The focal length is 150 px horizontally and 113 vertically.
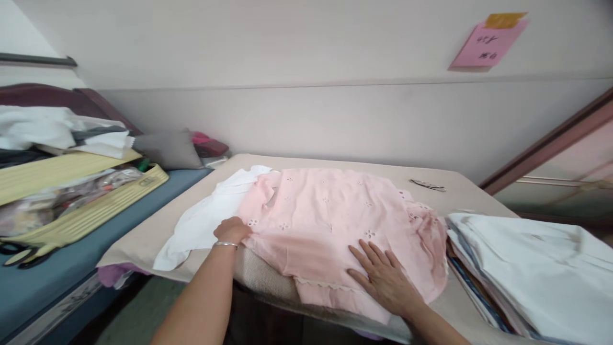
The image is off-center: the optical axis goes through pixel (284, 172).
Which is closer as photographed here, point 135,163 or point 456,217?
point 456,217

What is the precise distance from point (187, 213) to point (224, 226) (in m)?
0.219

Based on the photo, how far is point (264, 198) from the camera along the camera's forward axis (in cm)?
61.0

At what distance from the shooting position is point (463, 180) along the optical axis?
0.749m

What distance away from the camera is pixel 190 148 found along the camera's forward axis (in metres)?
0.837

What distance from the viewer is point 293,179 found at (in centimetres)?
72.7

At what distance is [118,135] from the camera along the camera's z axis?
0.570m

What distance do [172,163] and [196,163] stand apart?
0.112m

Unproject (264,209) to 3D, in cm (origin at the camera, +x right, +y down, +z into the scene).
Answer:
(-7.5, 18.2, 56.3)

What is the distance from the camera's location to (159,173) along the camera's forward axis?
73.2 cm

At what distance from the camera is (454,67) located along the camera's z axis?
0.566 meters

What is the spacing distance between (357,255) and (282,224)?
237 millimetres

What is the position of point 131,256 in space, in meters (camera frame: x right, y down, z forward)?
(-0.460, 0.335, 0.455)

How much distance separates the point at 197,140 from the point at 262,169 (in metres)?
0.508

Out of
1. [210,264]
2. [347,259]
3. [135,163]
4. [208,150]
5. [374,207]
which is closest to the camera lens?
[210,264]

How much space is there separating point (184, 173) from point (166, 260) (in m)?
0.590

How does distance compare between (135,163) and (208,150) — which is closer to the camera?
(135,163)

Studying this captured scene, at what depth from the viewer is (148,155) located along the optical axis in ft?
2.643

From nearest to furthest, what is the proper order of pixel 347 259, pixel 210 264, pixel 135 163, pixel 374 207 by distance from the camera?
pixel 210 264, pixel 347 259, pixel 374 207, pixel 135 163

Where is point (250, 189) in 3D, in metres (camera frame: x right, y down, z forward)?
(-0.144, 0.093, 0.649)

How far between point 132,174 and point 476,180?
165.6cm

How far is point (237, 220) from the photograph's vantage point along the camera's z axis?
0.434 m

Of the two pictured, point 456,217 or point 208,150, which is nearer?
point 456,217
